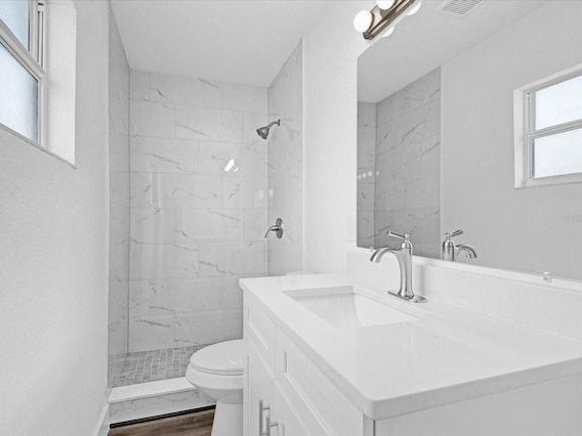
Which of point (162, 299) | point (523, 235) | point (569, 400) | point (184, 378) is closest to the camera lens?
point (569, 400)

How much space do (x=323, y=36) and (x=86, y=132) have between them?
1450 millimetres

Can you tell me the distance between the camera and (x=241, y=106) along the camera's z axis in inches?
122

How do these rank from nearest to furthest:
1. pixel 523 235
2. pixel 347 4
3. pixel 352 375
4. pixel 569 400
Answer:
pixel 352 375 < pixel 569 400 < pixel 523 235 < pixel 347 4

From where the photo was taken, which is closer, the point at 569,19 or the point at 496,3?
the point at 569,19

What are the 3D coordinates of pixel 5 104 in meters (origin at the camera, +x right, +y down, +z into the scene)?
(-0.82, -0.32, 0.92)

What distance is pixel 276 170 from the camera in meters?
2.91

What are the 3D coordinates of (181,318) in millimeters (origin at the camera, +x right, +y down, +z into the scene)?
(-950, 875, 2869)

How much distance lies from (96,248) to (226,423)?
1.12m

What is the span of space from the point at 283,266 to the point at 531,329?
6.44 feet

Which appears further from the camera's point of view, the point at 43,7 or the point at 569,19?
the point at 43,7

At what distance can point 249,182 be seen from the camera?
311 cm

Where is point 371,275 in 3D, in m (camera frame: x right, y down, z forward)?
(0.35, 0.25, 1.49)

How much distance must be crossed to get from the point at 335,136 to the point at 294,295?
0.98 m

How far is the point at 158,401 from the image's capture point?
2.07m

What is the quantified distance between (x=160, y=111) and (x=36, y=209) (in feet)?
7.06

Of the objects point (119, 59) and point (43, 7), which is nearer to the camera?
point (43, 7)

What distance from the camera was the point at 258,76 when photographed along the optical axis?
296 cm

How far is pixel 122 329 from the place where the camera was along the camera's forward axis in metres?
2.40

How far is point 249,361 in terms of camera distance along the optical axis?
54.0 inches

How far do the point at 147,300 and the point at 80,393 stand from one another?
1.45m

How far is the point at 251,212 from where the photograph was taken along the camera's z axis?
312 cm

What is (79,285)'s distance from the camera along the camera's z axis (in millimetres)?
1327
